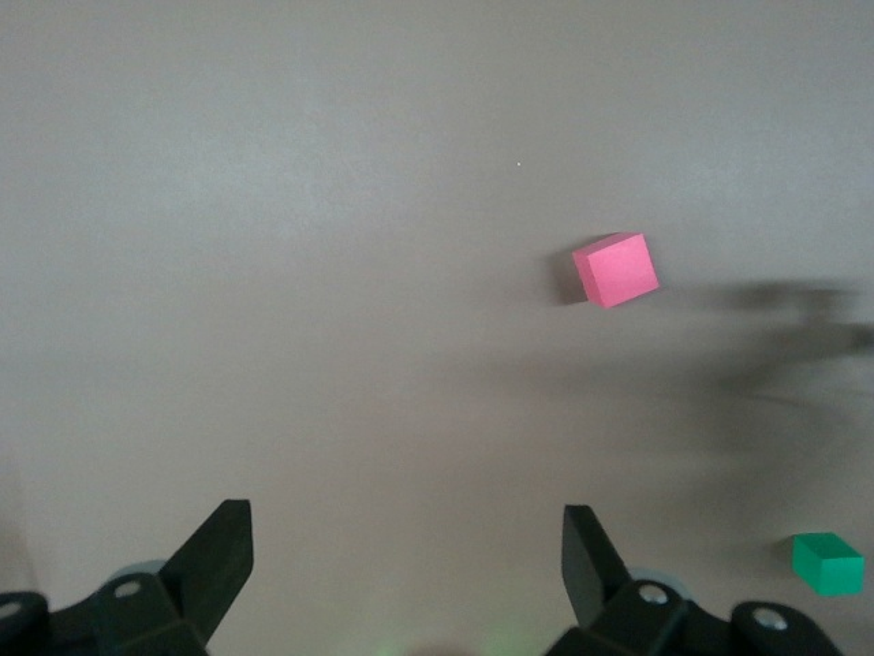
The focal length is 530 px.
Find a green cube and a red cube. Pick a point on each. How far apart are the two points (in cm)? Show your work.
Green cube: pixel (828, 563), depth ≈ 61.4 cm
Red cube: pixel (616, 268), depth ≈ 53.5 cm
Gap in the image plane ≈ 43.4 cm
Depth gap = 61.4 - 53.5 = 7.9 cm
Total distance = sqrt(gap in the image plane^2 + depth gap^2) = sqrt(43.4^2 + 7.9^2) = 44.1 cm
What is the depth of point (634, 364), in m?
0.62
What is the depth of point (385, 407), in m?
0.63
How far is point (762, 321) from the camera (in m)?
0.61
